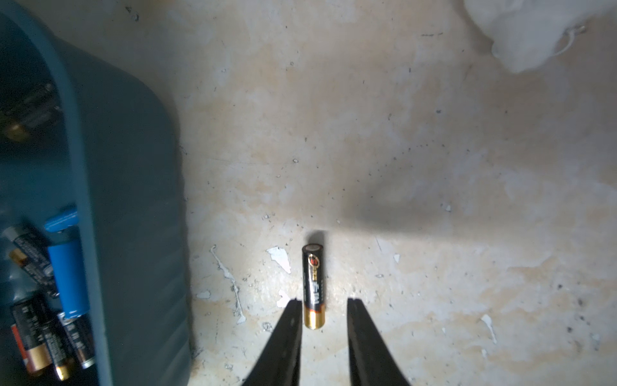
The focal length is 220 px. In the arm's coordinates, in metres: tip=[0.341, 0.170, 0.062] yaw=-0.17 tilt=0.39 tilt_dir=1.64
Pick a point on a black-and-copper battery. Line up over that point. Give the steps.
Black-and-copper battery: pixel (313, 250)
Where the gripper would land: (328, 264)
Offset right in the picture ≈ -0.009 m
Offset up in the picture ≈ 0.013 m
Picture right, in the arm's axes = (cos(yaw), sin(yaw)) = (cos(-0.17), sin(-0.17)) = (0.986, -0.169)
Picture up, in the arm's axes = (-sin(yaw), cos(yaw)) = (0.169, 0.986)
Move = offset right * picture right + offset up * picture up = -0.009 * (0.986, -0.169) + 0.013 * (0.169, 0.986) = (-0.007, 0.014) m
New position = tip + move = (0.341, 0.170) + (-0.007, 0.014) = (0.334, 0.184) m
Length of the move = sqrt((-0.007)^2 + 0.014^2) = 0.016 m
Already lined up (within 0.02 m)? 0.016 < 0.02, so yes
